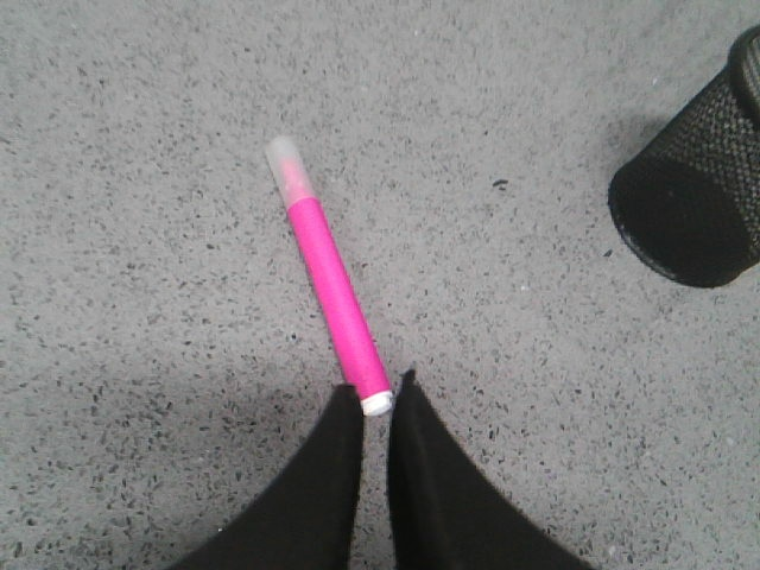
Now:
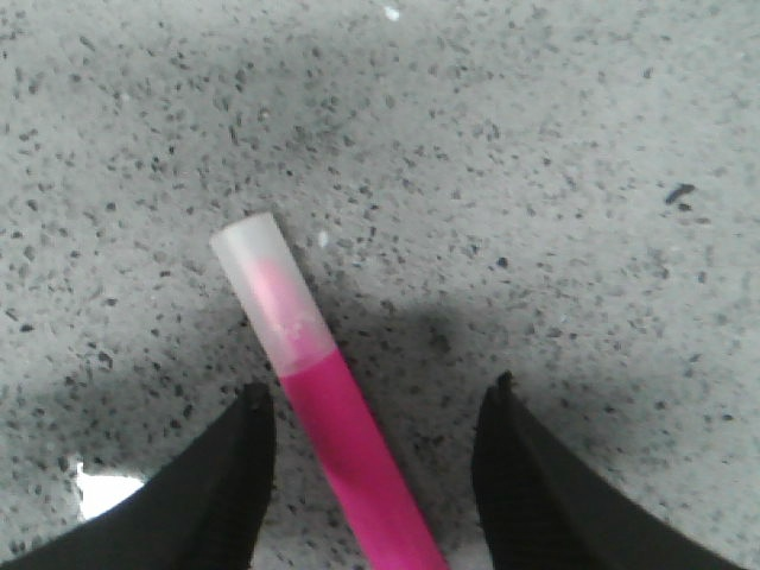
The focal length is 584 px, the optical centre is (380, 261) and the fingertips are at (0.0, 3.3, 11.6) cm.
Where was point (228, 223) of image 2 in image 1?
[274, 138]
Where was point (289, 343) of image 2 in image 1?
[296, 188]
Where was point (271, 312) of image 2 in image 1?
[290, 175]
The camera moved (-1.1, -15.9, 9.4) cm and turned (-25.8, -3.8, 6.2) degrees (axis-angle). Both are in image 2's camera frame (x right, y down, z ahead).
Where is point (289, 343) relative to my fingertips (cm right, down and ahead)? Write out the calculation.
Match in image 1: (296, 188)
Lens distortion: small
Without the rotation = (296, 188) rotated by (25.8, 3.8, -6.2) degrees = (300, -105)
Parallax in y = -105 − 343 = -448 px
Pixels from centre = -105 − 261 = -366 px
Depth = (focal length × move down − pixels from centre × move ahead) ÷ parallax = (584 × (-15.9) − (-366) × 9.4) ÷ (-448) = (-9285.6 − (-3440.4)) ÷ (-448) = -5845.2 ÷ (-448) = 13.0 cm
Right of the camera = (x − centre x) × depth ÷ focal length = (289 − 380) × 13.0 ÷ 584 = -2.0 cm
Down from the camera = (y − centre y) × depth ÷ focal length = (343 − 261) × 13.0 ÷ 584 = 1.8 cm
From the fingertips = (right, down, depth) − fingertips = (-2.0, 1.8, 13.0) − (0.0, 3.3, 11.6) = (-2.0, -1.5, 1.4) cm
Would closing now pinch that exact spot? no
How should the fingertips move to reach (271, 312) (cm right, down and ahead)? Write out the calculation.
Match in image 1: (290, 175)
Lens distortion: small
Without the rotation = (290, 175) rotated by (25.8, 3.8, -6.2) degrees = (290, -121)
Parallax in y = -121 − 312 = -433 px
Pixels from centre = -121 − 261 = -382 px
Depth = (focal length × move down − pixels from centre × move ahead) ÷ parallax = (584 × (-15.9) − (-382) × 9.4) ÷ (-433) = (-9285.6 − (-3590.8)) ÷ (-433) = -5694.8 ÷ (-433) = 13.2 cm
Right of the camera = (x − centre x) × depth ÷ focal length = (271 − 380) × 13.2 ÷ 584 = -2.5 cm
Down from the camera = (y − centre y) × depth ÷ focal length = (312 − 261) × 13.2 ÷ 584 = 1.2 cm
From the fingertips = (right, down, depth) − fingertips = (-2.5, 1.2, 13.2) − (0.0, 3.3, 11.6) = (-2.5, -2.1, 1.6) cm
Would closing now pinch that exact spot? no
